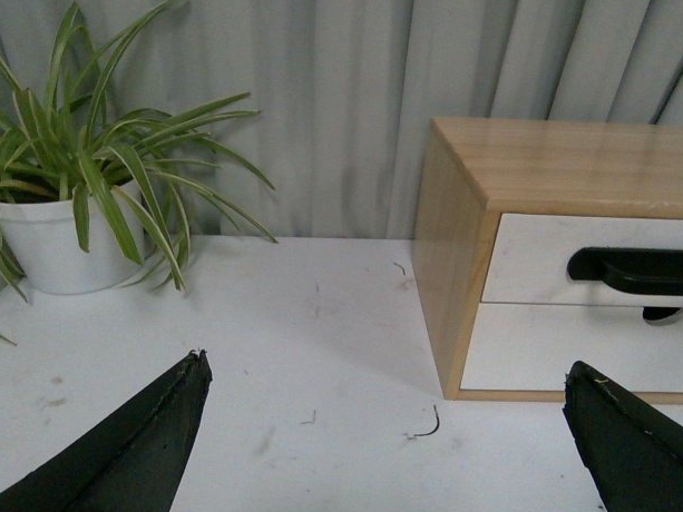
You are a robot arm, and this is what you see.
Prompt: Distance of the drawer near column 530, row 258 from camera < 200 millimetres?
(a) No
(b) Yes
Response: a

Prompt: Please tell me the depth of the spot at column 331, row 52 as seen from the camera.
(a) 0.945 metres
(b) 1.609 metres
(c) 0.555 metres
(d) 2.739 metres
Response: c

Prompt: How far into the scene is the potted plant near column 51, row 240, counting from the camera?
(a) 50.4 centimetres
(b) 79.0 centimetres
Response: a

